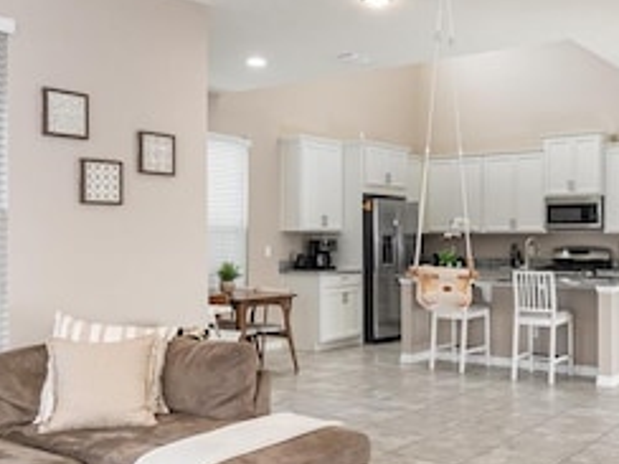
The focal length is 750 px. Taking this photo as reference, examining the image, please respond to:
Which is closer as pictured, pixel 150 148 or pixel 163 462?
pixel 163 462

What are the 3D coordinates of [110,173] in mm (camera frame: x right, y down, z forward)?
(-1058, -296, 4280)

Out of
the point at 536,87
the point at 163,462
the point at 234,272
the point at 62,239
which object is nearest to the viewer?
the point at 163,462

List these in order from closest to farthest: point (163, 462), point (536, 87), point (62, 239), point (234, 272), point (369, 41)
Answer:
point (163, 462), point (62, 239), point (369, 41), point (234, 272), point (536, 87)

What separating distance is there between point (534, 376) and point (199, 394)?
3.92 m

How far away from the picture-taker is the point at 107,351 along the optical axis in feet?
11.6

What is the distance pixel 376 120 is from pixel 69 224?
20.9 feet

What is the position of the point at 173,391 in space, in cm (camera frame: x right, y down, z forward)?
(-64, 79, 367)

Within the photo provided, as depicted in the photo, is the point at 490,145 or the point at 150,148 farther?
the point at 490,145

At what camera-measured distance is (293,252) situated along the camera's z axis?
28.8ft

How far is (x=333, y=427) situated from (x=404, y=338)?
167 inches

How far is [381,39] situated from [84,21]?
2158 mm

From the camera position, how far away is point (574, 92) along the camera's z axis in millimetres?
9077

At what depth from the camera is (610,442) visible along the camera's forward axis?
431 centimetres

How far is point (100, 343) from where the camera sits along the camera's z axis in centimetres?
357

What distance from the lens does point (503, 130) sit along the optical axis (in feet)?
31.8

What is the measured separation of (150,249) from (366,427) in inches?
70.9

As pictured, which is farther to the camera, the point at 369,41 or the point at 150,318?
the point at 369,41

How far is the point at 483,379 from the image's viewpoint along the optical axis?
642cm

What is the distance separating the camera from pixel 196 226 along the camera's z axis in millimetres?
4753

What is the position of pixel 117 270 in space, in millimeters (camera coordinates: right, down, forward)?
(-1041, 231, 4306)

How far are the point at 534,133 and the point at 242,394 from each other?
6.97 meters

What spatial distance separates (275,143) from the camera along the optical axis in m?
8.62
